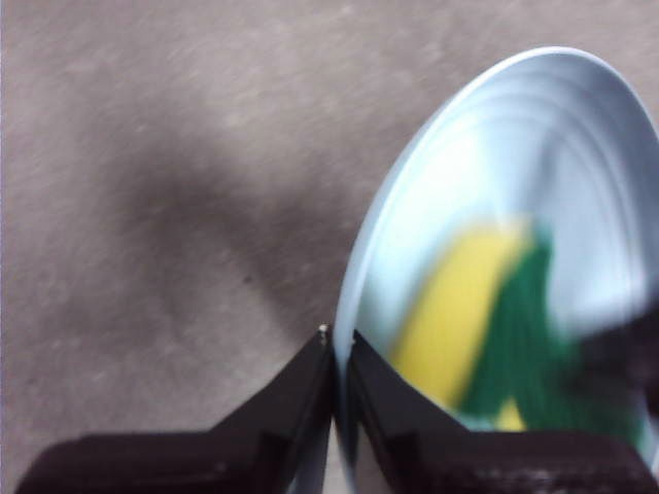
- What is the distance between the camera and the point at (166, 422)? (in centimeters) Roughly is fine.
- I'd estimate 24 centimetres.
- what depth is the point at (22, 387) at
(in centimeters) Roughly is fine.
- About 23 centimetres.
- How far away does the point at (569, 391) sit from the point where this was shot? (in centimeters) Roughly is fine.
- Roughly 18 centimetres.
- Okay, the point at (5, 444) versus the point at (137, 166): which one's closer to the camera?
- I'd say the point at (5, 444).
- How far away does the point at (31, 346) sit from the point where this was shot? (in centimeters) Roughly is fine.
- Looks like 24 centimetres.
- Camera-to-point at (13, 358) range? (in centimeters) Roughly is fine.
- The point at (13, 358) sits about 24 centimetres away.
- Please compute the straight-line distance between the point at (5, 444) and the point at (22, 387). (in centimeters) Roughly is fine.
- My estimate is 3 centimetres.
